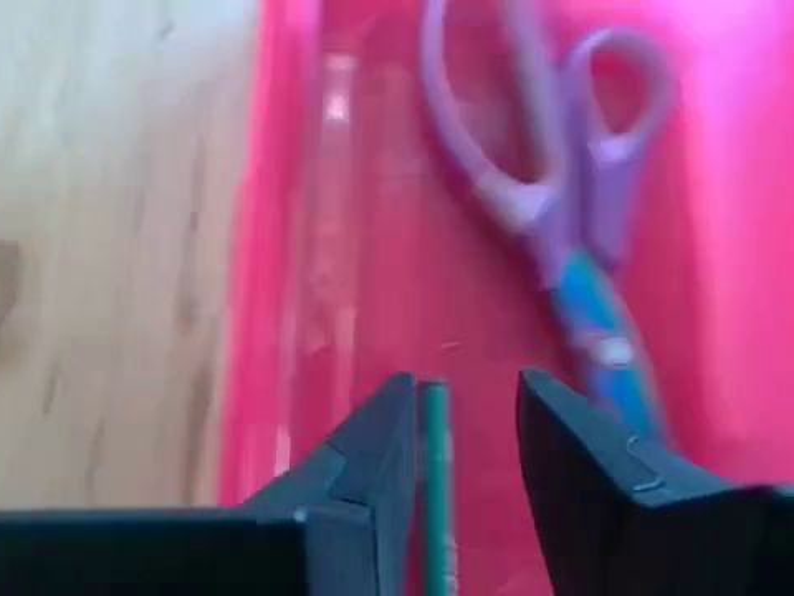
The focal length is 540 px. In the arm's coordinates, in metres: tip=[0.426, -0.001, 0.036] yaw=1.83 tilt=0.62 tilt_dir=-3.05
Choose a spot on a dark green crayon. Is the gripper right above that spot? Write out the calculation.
Dark green crayon: pixel (434, 480)
Spot straight below the gripper: (438, 403)
Offset right in the image ≈ -0.002 m
Offset up in the image ≈ -0.018 m
Image right, in the arm's axes = (cos(yaw), sin(yaw)) = (cos(1.83), sin(1.83)) = (-0.256, 0.967)
Image up, in the arm's axes = (-sin(yaw), cos(yaw)) = (-0.967, -0.256)
Move = offset right × image right + offset up × image up = -0.002 × (-0.256, 0.967) + (-0.018) × (-0.967, -0.256) = (0.018, 0.003) m
New position = tip + move = (0.426, -0.001) + (0.018, 0.003) = (0.444, 0.002) m
Length of the move = √(0.018² + 0.003²) = 0.018 m
Lined up (within 0.02 m)? 0.018 < 0.02, so yes
